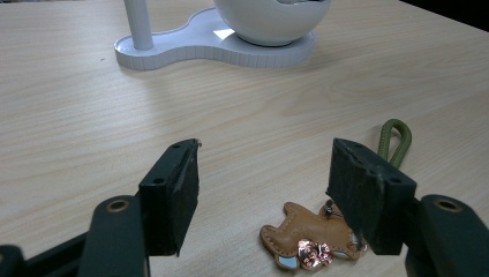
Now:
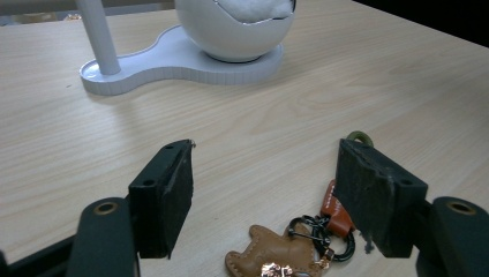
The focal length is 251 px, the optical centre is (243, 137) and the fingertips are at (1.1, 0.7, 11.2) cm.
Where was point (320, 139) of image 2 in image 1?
[354, 125]
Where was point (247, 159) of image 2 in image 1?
[280, 139]
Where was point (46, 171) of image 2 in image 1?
[82, 135]
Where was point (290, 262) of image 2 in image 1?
[327, 240]
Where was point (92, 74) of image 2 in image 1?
[127, 48]
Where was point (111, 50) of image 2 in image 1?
[147, 26]
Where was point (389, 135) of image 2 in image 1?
[427, 127]
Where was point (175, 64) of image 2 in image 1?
[208, 43]
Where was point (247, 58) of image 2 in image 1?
[279, 42]
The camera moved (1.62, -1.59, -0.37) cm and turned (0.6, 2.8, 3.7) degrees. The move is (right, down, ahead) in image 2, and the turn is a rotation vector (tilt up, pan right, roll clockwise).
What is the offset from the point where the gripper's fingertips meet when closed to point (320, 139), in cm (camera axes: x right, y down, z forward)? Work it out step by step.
Same point in image 1: (354, 125)
Lens distortion: small
Corrected for the turn = (354, 125) rotated by (-0.6, -2.8, -3.7) degrees = (339, 121)
Parallax in x = 339 - 320 = 19 px
Pixels from centre = 339 - 243 = 96 px
Depth = (focal length × move right - pixels from centre × move ahead) / parallax = (251 × 1.62 - 96 × (-0.37)) / 19 = (406.62 - (-35.52)) / 19 = 442.14 / 19 = 23.3 cm
Right of the camera = (x - centre x) × depth / focal length = (320 - 243) × 23.3 / 251 = 7.1 cm
Down from the camera = (y - centre y) × depth / focal length = (139 - 137) × 23.3 / 251 = 0.2 cm
Offset = (right, down, depth) - fingertips = (7.1, 0.2, 23.3) - (1.1, 0.7, 11.2) = (6.0, -0.5, 12.1) cm
Between the fingers? no
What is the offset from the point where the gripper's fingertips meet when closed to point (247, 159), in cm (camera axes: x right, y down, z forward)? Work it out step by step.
Same point in image 1: (280, 139)
Lens distortion: small
Corrected for the turn = (280, 139) rotated by (-0.6, -2.8, -3.7) degrees = (268, 140)
Parallax in x = 268 - 247 = 21 px
Pixels from centre = 268 - 243 = 25 px
Depth = (focal length × move right - pixels from centre × move ahead) / parallax = (251 × 1.62 - 25 × (-0.37)) / 21 = (406.62 - (-9.25)) / 21 = 415.87 / 21 = 19.8 cm
Right of the camera = (x - centre x) × depth / focal length = (247 - 243) × 19.8 / 251 = 0.3 cm
Down from the camera = (y - centre y) × depth / focal length = (159 - 137) × 19.8 / 251 = 1.7 cm
Offset = (right, down, depth) - fingertips = (0.3, 1.7, 19.8) - (1.1, 0.7, 11.2) = (-0.8, 1.0, 8.6) cm
Between the fingers? no
